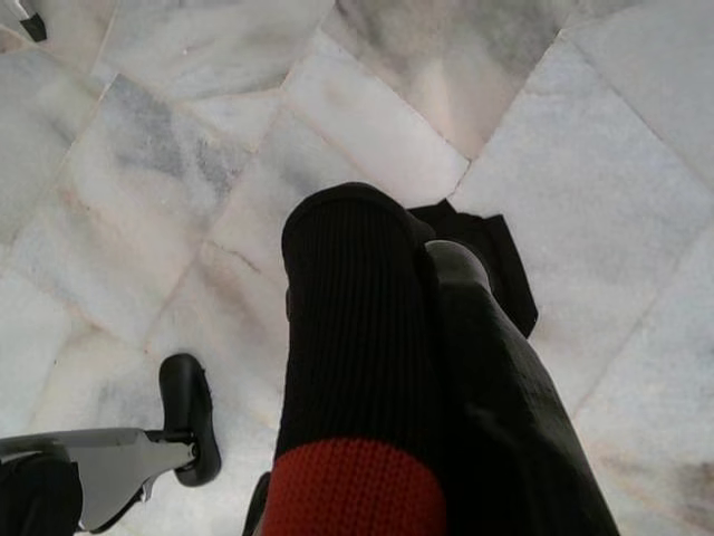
Q: Estimate how far from the lens the spot at (201, 340) is. In centimeters, please. Roughly is fine. Spell it out.
A: Sixty-eight centimetres
Q: Depth of the spot at (457, 34) from the viewer, in centimeters? Roughly is fine. Spell it out.
A: Sixty-seven centimetres
Q: Guess how far the spot at (632, 47) is from the lens. In centimeters, please. Roughly is fine. Spell it out.
A: Sixty-five centimetres
Q: Give me the depth of the spot at (431, 193). In centimeters, please. Roughly is fine. Spell it out.
A: Sixty-six centimetres
Q: Estimate the real-world distance between the spot at (201, 340) and the spot at (457, 34). In centimeters, please. Roughly is fine. Spell it out.
A: Fifty-nine centimetres
Q: Under 30 centimetres from the camera, the spot at (109, 85)?
A: No
Q: In this picture, how far from the camera is the spot at (240, 366), in centimeters? Roughly is fine. Spell it out.
A: Sixty-seven centimetres
